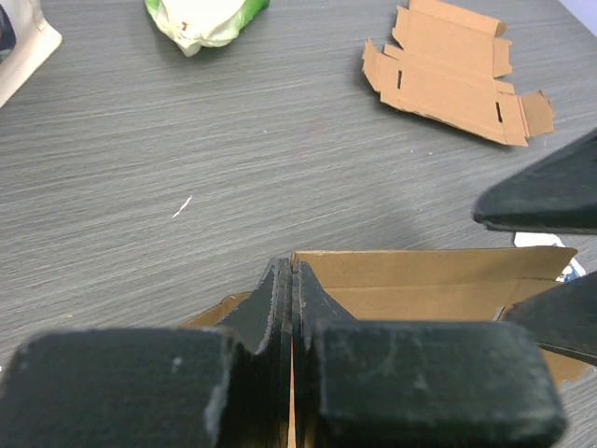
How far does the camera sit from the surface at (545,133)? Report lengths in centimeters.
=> 40.1
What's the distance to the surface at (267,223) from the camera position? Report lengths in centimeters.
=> 31.0
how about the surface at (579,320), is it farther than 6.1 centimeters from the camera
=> Yes
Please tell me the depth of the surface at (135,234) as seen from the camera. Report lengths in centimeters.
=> 28.4
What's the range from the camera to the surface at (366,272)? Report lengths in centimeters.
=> 17.1
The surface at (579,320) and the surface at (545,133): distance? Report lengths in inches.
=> 13.3
